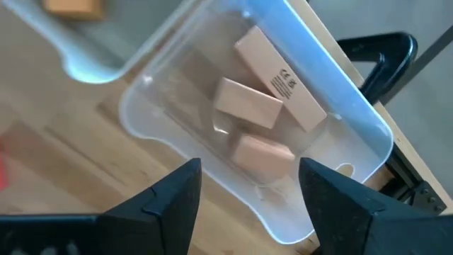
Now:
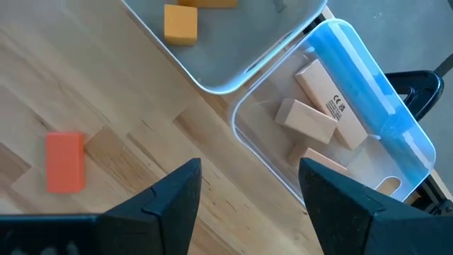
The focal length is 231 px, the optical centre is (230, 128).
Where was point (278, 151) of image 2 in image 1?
[223, 136]
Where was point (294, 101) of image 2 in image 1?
[228, 82]
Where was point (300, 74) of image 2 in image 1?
[238, 45]
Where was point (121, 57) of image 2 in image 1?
[17, 39]
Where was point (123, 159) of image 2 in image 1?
[45, 153]
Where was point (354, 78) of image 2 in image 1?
[304, 47]
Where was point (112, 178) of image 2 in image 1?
[37, 173]
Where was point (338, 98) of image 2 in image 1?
[286, 72]
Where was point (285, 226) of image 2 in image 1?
[238, 213]
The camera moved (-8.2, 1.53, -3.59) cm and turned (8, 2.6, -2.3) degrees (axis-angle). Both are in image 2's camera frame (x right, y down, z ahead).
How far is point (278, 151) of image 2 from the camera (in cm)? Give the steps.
In image 1: (223, 136)
Lens distortion: small
Corrected for the turn = (223, 136) rotated by (-8, -2.6, 2.3) degrees = (211, 168)
Disparity in x = 211 − 278 = -67 px
Pixels from centre = 211 − 230 = -19 px
Depth = (focal length × move right − pixels from centre × move ahead) / disparity = (231 × (-8.2) − (-19) × (-3.59)) / (-67) = (-1894.2 − 68.21) / (-67) = -1962.41 / (-67) = 29.3 cm
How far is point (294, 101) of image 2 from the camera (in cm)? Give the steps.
In image 1: (228, 82)
Lens distortion: small
Corrected for the turn = (228, 82) rotated by (-8, -2.6, 2.3) degrees = (219, 115)
Disparity in x = 219 − 294 = -75 px
Pixels from centre = 219 − 230 = -11 px
Depth = (focal length × move right − pixels from centre × move ahead) / disparity = (231 × (-8.2) − (-11) × (-3.59)) / (-75) = (-1894.2 − 39.49) / (-75) = -1933.69 / (-75) = 25.8 cm
